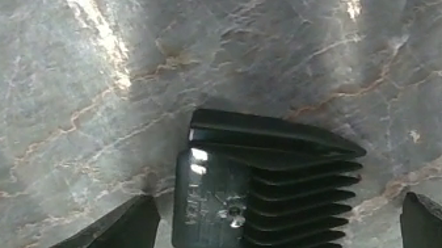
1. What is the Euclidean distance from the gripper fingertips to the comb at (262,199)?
1.0 cm
